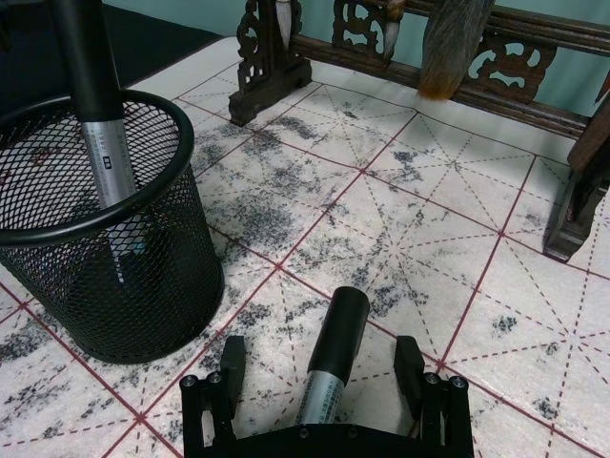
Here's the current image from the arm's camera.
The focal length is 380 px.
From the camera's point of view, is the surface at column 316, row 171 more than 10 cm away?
yes
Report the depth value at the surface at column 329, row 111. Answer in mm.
approx. 333 mm
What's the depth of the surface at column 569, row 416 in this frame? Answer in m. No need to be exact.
approx. 0.16 m
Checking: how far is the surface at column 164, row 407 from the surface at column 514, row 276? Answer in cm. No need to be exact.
approx. 20 cm
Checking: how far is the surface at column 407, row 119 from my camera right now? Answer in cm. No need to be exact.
approx. 32 cm
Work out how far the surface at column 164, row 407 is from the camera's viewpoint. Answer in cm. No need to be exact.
approx. 17 cm
